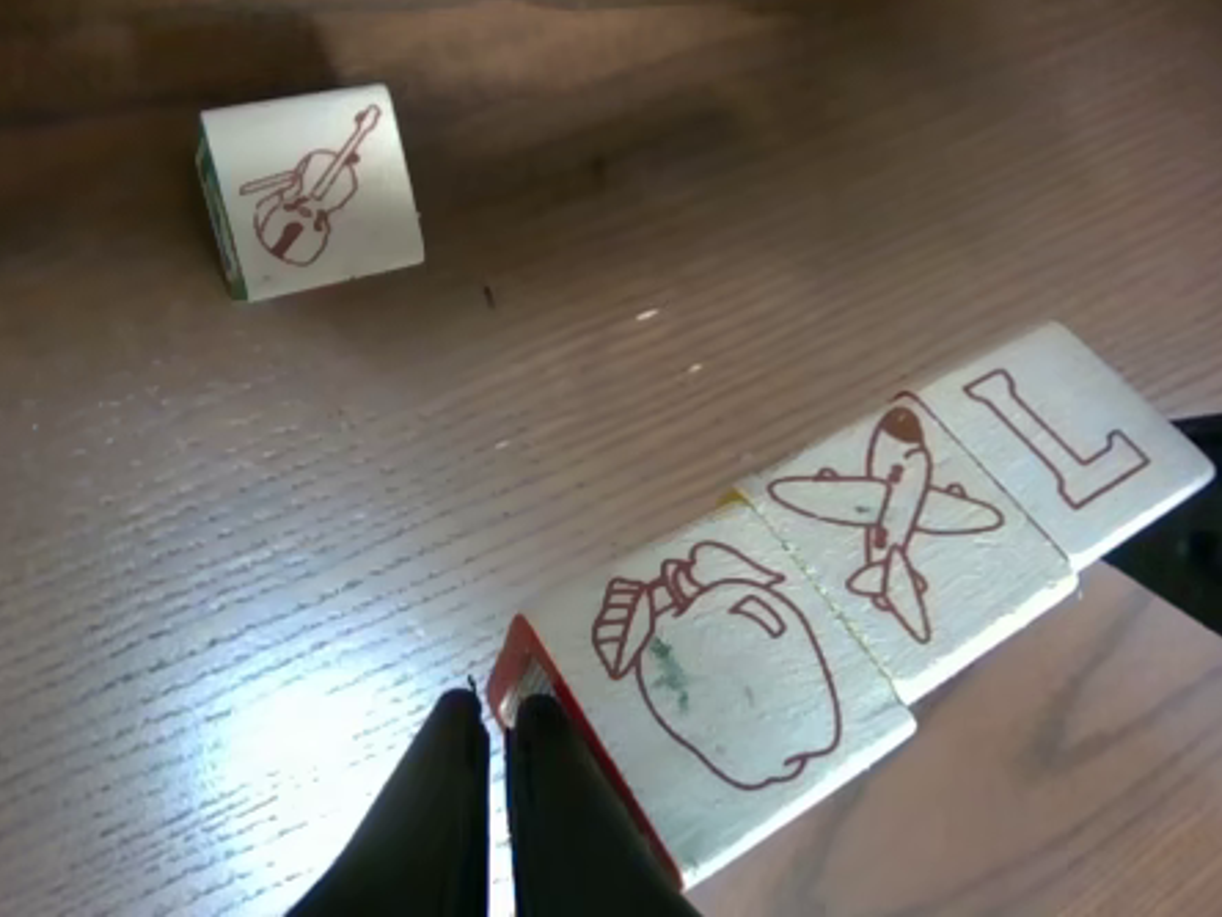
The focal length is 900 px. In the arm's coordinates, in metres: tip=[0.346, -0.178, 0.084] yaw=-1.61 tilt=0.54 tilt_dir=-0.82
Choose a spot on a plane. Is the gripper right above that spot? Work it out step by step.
Plane: pixel (890, 502)
Going straight down, the gripper lands at: (316, 554)
Offset right in the picture ≈ 0.045 m
Offset up in the picture ≈ 0.025 m
Picture right, in the arm's axes = (cos(yaw), sin(yaw)) = (cos(-1.61), sin(-1.61)) = (-0.039, -0.999)
Picture up, in the arm's axes = (-sin(yaw), cos(yaw)) = (0.999, -0.039)
Move = offset right * picture right + offset up * picture up = 0.045 * (-0.039, -0.999) + 0.025 * (0.999, -0.039) = (0.023, -0.046) m
Target = tip + move = (0.346, -0.178) + (0.023, -0.046) = (0.369, -0.224) m
Length of the move = sqrt(0.023^2 + (-0.046)^2) = 0.051 m
Lined up (within 0.02 m)? 0.051 >= 0.02, so no
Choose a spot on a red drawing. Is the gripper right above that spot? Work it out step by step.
Red drawing: pixel (700, 631)
Going straight down, the gripper lands at: (316, 554)
Offset right in the picture ≈ 0.017 m
Offset up in the picture ≈ 0.014 m (as if seen from straight overhead; perspective puts the point's pixel below the landing spot)
Picture right, in the arm's axes = (cos(yaw), sin(yaw)) = (cos(-1.61), sin(-1.61)) = (-0.039, -0.999)
Picture up, in the arm's axes = (-sin(yaw), cos(yaw)) = (0.999, -0.039)
Move = offset right * picture right + offset up * picture up = 0.017 * (-0.039, -0.999) + 0.014 * (0.999, -0.039) = (0.013, -0.018) m
Target = tip + move = (0.346, -0.178) + (0.013, -0.018) = (0.359, -0.196) m
Length of the move = sqrt(0.013^2 + (-0.018)^2) = 0.022 m
Lined up (within 0.02 m)? 0.022 >= 0.02, so no
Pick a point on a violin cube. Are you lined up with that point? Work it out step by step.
Violin cube: pixel (304, 172)
Going straight down, the gripper lands at: (316, 554)
Offset right in the picture ≈ -0.008 m
Offset up in the picture ≈ 0.069 m
Picture right, in the arm's axes = (cos(yaw), sin(yaw)) = (cos(-1.61), sin(-1.61)) = (-0.039, -0.999)
Picture up, in the arm's axes = (-sin(yaw), cos(yaw)) = (0.999, -0.039)
Move = offset right * picture right + offset up * picture up = -0.008 * (-0.039, -0.999) + 0.069 * (0.999, -0.039) = (0.069, 0.005) m
Target = tip + move = (0.346, -0.178) + (0.069, 0.005) = (0.415, -0.173) m
Length of the move = sqrt(0.069^2 + 0.005^2) = 0.069 m
Lined up (within 0.02 m)? 0.069 >= 0.02, so no
